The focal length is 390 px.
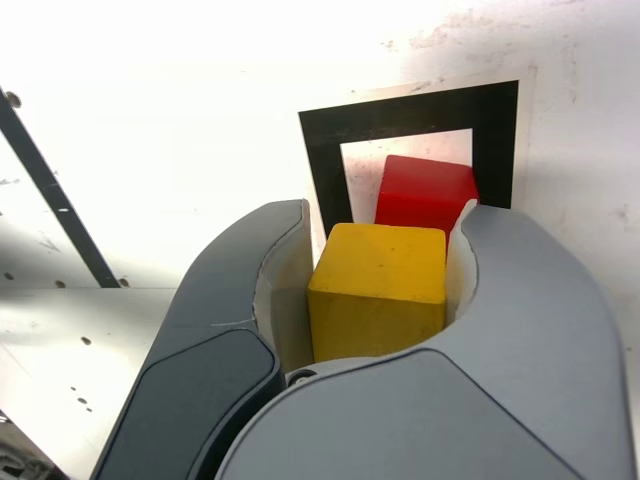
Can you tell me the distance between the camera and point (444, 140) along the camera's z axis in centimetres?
18.1

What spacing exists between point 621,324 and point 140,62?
290 millimetres

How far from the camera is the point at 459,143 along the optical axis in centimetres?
18.1

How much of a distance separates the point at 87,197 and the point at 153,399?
9.03 inches

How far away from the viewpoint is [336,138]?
0.633ft

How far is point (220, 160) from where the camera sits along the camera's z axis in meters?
0.215

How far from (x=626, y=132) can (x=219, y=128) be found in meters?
0.186

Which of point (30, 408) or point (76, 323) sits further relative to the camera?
point (30, 408)

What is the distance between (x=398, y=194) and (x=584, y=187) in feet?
0.300

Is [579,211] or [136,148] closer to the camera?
[579,211]

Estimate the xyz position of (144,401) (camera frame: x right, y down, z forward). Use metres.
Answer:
(-0.029, 0.028, 0.066)

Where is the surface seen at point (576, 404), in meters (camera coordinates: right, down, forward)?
(0.037, 0.023, 0.055)

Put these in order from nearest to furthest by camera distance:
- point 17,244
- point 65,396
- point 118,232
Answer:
point 118,232
point 17,244
point 65,396

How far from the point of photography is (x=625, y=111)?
158mm

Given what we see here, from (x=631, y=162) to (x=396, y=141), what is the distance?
0.101 metres

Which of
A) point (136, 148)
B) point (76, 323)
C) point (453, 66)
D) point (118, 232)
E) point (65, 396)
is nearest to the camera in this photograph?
point (453, 66)

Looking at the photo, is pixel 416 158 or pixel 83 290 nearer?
pixel 416 158

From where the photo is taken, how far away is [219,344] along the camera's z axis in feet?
0.245

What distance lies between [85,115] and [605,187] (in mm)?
270

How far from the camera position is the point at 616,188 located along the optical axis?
6.91 inches

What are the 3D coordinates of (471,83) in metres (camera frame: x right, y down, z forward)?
(0.066, -0.067, 0.166)

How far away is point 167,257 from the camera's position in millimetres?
266

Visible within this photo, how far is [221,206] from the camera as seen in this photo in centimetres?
23.2
